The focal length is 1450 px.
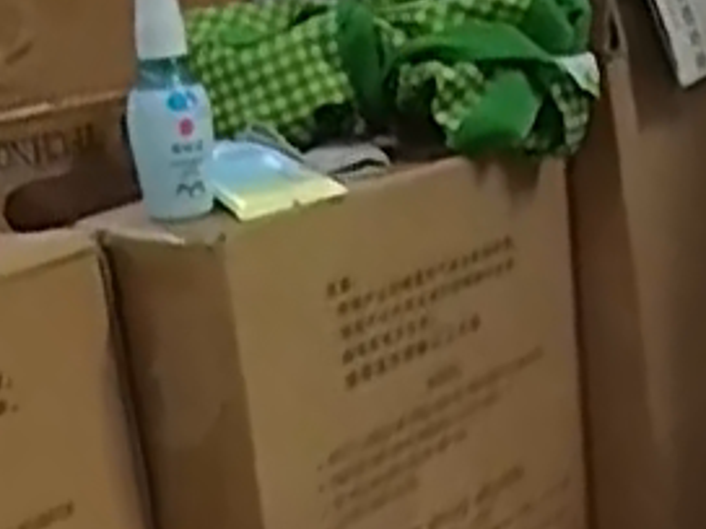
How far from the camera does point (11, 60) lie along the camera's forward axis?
2.859ft

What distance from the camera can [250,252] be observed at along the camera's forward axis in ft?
2.10

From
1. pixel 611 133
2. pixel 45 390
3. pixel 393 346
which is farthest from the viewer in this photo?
pixel 611 133

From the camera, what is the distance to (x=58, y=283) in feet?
2.15

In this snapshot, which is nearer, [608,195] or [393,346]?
[393,346]

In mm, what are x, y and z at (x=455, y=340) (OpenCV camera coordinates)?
(54, 40, 767)

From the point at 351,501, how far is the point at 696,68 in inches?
12.49

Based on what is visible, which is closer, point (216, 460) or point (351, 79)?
point (216, 460)

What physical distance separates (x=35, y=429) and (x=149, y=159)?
13.6 cm

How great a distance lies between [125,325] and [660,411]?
33.7 centimetres

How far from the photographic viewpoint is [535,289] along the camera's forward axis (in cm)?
83.0

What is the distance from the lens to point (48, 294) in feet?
2.13

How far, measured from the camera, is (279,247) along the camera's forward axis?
655mm

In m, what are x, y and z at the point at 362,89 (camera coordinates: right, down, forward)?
(0.005, -0.096, 0.800)

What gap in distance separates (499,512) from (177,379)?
0.765ft

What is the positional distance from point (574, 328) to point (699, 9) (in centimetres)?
19.2

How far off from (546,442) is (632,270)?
110 millimetres

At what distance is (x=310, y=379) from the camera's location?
682 millimetres

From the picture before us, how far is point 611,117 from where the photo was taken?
826 millimetres

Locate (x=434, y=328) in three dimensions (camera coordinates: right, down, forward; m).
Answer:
(0.042, 0.033, 0.750)

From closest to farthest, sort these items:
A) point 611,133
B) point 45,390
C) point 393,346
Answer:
point 45,390 < point 393,346 < point 611,133

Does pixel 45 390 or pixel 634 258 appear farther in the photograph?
pixel 634 258

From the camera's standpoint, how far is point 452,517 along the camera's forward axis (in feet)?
2.55
